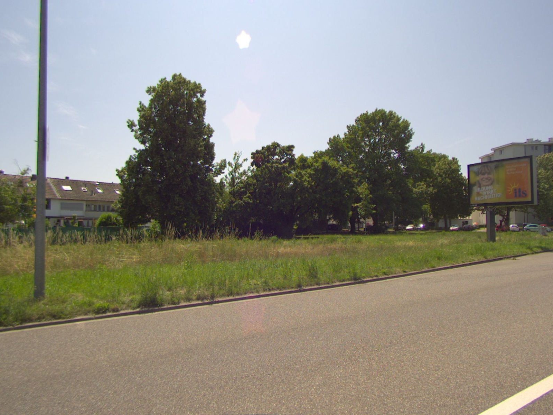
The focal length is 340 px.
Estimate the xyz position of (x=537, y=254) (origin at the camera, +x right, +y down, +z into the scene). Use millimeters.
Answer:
(11713, 2037, 15860)

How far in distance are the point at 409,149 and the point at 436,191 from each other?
1132 cm

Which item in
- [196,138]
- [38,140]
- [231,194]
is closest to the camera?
[38,140]

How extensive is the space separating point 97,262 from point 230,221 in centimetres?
3511

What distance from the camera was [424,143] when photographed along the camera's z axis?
58595 millimetres

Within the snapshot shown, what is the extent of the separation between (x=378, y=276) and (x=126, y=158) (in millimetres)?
24986

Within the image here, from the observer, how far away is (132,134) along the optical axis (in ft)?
101

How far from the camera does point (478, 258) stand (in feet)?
45.2

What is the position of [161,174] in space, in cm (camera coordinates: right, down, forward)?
(-976, -267, 2838)

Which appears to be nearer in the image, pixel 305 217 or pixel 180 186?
pixel 180 186

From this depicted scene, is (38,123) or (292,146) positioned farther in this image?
(292,146)

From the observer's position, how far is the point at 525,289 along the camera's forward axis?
292 inches

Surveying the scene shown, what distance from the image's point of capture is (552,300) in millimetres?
6389

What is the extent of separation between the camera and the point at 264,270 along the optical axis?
27.8 feet

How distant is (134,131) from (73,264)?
23.7m

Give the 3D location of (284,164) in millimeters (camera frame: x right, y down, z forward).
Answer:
(925, -4650, 38353)

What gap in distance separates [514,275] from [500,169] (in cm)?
1567

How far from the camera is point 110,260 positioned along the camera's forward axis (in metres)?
9.93

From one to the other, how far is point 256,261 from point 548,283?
23.8ft

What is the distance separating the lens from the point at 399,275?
9424 millimetres

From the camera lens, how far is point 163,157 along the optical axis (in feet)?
89.5

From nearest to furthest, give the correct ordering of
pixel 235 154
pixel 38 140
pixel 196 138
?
pixel 38 140, pixel 196 138, pixel 235 154

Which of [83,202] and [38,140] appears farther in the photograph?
[83,202]
